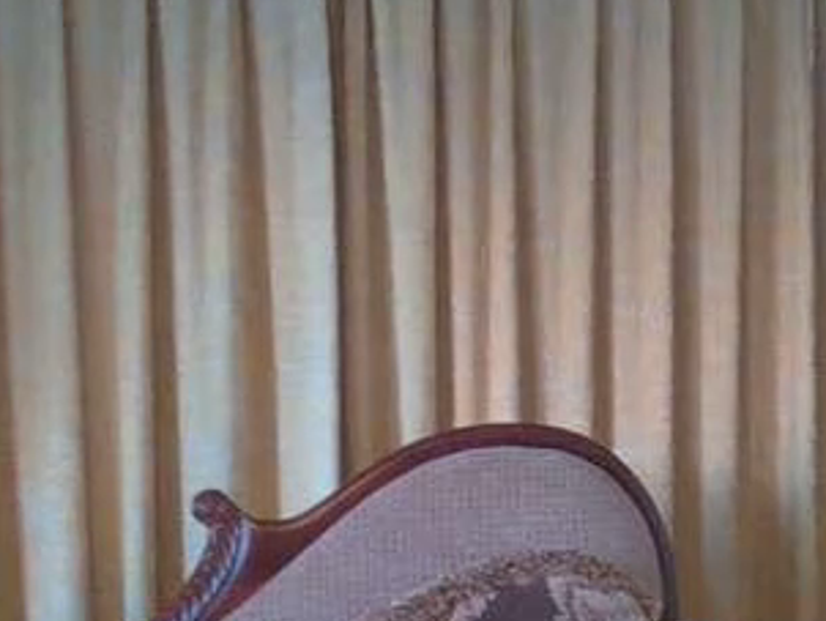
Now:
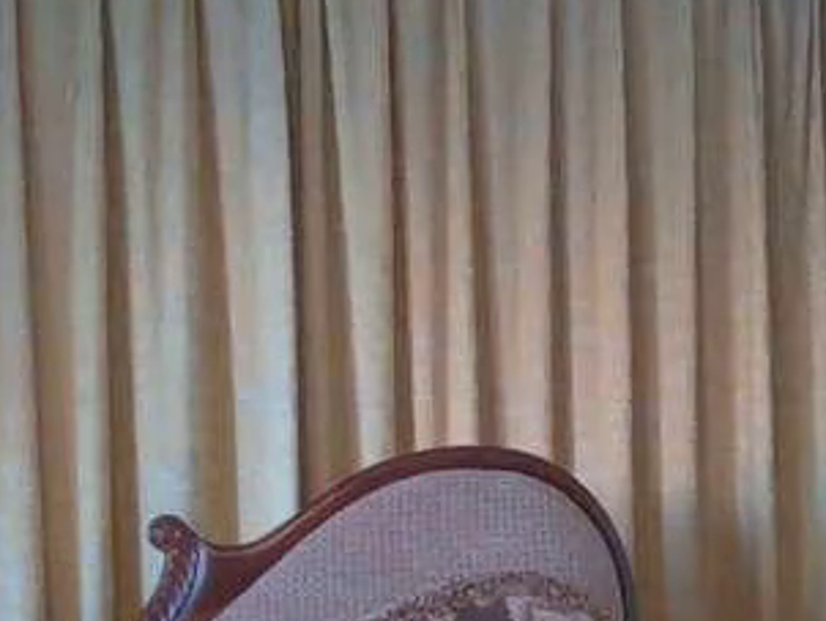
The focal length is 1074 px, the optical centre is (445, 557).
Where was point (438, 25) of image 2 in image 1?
out of view
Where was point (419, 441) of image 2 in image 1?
[460, 418]
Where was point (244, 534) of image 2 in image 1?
[286, 509]
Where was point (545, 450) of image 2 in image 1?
[586, 427]
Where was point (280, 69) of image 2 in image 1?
[324, 41]
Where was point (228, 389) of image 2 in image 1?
[270, 364]
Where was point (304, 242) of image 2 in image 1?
[347, 216]
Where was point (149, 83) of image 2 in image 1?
[193, 55]
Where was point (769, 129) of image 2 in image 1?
[819, 102]
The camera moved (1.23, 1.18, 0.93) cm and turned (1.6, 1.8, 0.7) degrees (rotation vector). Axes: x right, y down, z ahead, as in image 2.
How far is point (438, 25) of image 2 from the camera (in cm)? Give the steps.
In image 1: out of view, so can't triangulate
Depth ≈ 241.4 cm
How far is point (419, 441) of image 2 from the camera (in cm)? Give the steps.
In image 1: (460, 418)
Lens distortion: small
Without the rotation = (460, 418) rotated by (-1.6, -1.8, -0.7) degrees = (425, 448)
Shift in y = 448 - 441 = 7 px, too small to triangulate
Depth ≈ 243.8 cm
